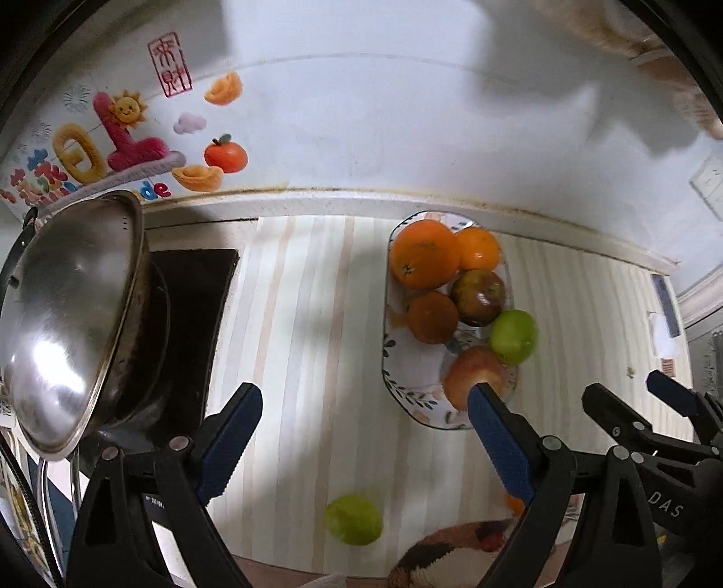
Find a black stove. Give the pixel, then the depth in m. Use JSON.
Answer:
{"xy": [194, 312], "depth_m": 0.318}

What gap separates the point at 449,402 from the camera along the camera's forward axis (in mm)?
279

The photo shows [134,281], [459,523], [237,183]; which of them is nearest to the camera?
[134,281]

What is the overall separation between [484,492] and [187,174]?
566mm

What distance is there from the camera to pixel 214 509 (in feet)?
0.75

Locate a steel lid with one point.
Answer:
(68, 317)

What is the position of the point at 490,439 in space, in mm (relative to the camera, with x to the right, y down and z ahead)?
(47, 49, 87)

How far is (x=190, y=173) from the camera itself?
0.998ft

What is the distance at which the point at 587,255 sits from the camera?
37.7 centimetres

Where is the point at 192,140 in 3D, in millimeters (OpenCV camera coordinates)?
(-215, -209, 253)

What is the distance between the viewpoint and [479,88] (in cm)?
19.1

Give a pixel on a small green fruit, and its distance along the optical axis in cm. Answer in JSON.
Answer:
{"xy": [353, 519], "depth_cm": 20.2}

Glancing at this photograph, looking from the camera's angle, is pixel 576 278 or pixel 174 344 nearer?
pixel 174 344

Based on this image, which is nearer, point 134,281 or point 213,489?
point 213,489

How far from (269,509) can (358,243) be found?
1.152 ft

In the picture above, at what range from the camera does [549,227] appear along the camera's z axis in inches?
13.93

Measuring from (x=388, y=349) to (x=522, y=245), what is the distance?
0.28 m

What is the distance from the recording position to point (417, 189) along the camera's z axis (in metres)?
0.34

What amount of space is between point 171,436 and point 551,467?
37.0cm

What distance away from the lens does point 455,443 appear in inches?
10.68
